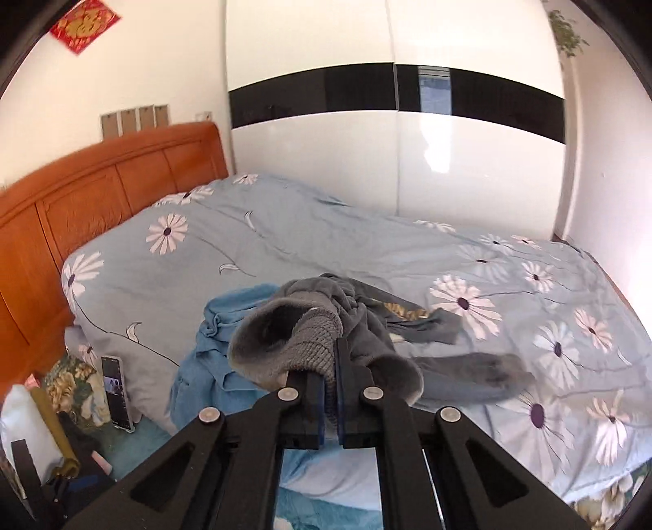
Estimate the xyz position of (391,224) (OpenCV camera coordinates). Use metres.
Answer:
(0.264, -0.221, 0.953)

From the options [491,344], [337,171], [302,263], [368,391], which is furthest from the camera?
[337,171]

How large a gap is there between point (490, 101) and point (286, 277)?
49.38 inches

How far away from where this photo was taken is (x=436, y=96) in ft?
2.872

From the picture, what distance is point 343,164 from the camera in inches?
47.45

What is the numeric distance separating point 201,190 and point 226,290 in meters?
0.495

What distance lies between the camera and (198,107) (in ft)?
3.385

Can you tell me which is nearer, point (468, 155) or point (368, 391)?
point (368, 391)

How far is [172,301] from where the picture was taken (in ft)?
1.899

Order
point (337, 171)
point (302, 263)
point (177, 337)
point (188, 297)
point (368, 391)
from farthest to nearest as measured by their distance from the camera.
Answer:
point (337, 171), point (302, 263), point (188, 297), point (177, 337), point (368, 391)

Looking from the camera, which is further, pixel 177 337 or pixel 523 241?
pixel 523 241

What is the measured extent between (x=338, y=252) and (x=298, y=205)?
0.355 m

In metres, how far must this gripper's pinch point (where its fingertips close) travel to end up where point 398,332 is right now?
0.401

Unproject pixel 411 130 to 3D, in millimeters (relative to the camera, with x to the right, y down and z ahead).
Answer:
(416, -718, 992)

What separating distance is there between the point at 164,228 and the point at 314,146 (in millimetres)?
891

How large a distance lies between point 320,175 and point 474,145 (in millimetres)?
827

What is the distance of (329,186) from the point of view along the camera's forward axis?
129.4 cm

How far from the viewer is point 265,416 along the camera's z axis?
0.227 feet

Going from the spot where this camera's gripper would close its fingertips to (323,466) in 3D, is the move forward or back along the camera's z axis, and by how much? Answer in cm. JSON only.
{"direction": "forward", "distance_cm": 14.5}

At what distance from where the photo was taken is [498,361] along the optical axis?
379mm

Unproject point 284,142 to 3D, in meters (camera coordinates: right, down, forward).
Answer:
(-0.224, -0.772, 1.240)

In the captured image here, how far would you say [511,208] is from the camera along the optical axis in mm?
984

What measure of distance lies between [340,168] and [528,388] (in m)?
1.233

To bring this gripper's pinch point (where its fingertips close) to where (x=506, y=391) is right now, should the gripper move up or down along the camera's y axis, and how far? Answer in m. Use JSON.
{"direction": "down", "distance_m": 0.146}

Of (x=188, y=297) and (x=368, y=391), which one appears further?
(x=188, y=297)

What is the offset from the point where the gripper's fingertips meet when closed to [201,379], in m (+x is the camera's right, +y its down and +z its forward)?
(-0.193, 0.118, 0.205)

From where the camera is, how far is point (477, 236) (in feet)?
2.735
